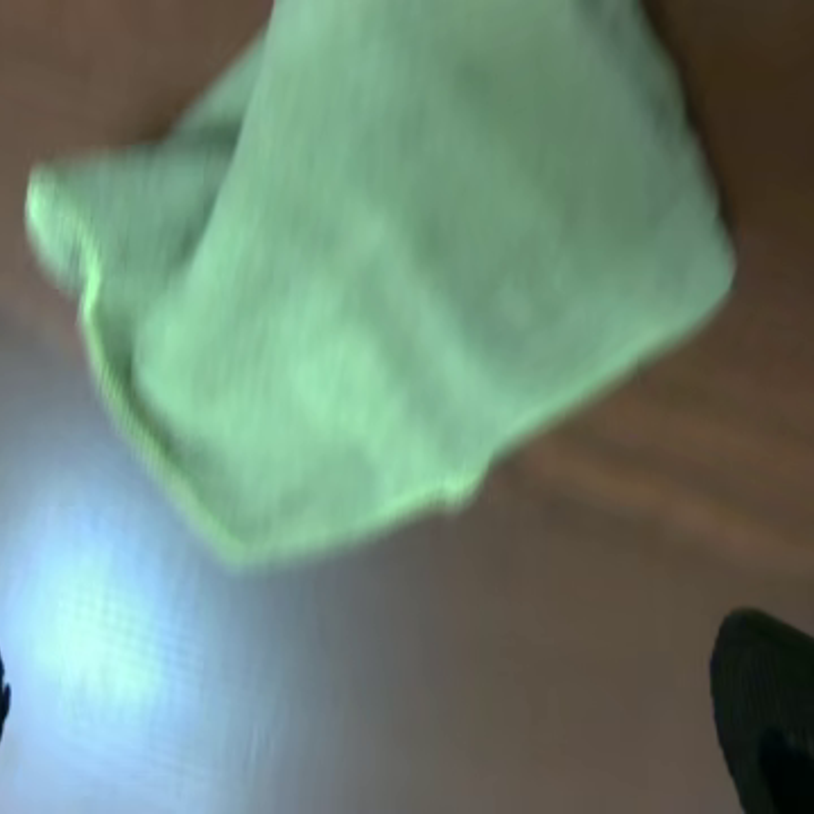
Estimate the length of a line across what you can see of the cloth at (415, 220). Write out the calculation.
Physical size: about 21.1 cm
Opposite edges: (120, 425), (661, 51)
Apparent size = sqrt((661 - 120)^2 + (425 - 51)^2) = 658 px
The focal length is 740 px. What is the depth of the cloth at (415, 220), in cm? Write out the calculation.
Distance from the camera = focal length * physical size / apparent size = 740 * 21.1 / 658 = 23.7 cm
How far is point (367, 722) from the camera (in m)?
0.261
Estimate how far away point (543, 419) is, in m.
0.242
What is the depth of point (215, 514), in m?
0.256
